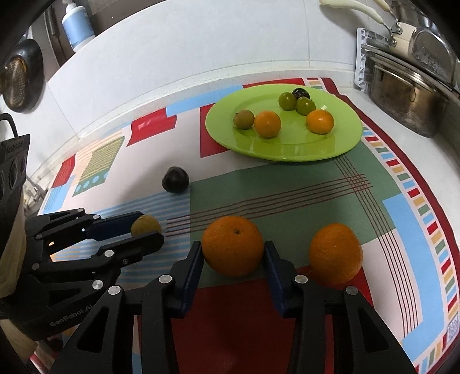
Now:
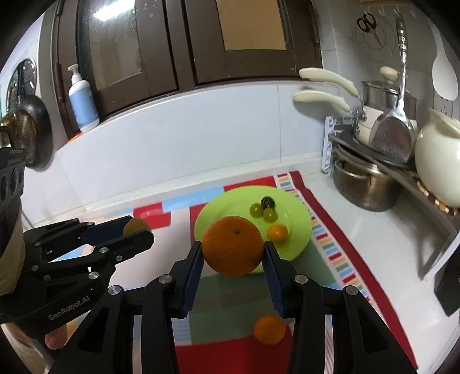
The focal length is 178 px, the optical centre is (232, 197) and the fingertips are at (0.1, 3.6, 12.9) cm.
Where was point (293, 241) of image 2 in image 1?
[340, 135]
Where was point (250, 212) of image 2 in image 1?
[279, 104]
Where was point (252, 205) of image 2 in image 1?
[282, 94]
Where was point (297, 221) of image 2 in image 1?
[340, 116]
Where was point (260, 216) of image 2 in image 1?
[292, 108]
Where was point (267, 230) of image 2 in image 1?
[307, 118]
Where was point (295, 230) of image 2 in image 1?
[341, 126]
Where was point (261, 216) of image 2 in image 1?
[294, 108]
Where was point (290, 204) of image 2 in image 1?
[328, 101]
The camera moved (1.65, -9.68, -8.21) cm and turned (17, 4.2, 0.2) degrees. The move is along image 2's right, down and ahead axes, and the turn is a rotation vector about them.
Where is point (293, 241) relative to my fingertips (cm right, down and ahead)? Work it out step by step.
Match in image 1: (340, 135)
Lens distortion: too large to triangulate
Depth ≈ 28.4 cm
Right of the camera ≈ 10.3 cm
Down from the camera ≈ 7.4 cm
Offset = (right, down, depth) - fingertips = (10.3, 7.4, 28.4) - (0.1, 3.6, 12.9) = (10.2, 3.8, 15.5) cm
Between the fingers? no
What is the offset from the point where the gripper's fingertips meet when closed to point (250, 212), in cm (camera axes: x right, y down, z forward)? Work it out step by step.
Match in image 1: (279, 104)
Lens distortion: too large to triangulate
Depth ≈ 35.5 cm
Right of the camera = (x - centre x) × depth / focal length = (250 - 232) × 35.5 / 178 = 3.6 cm
Down from the camera = (y - centre y) × depth / focal length = (212 - 197) × 35.5 / 178 = 3.0 cm
Offset = (right, down, depth) - fingertips = (3.6, 3.0, 35.5) - (0.1, 3.6, 12.9) = (3.5, -0.6, 22.6) cm
Between the fingers? no
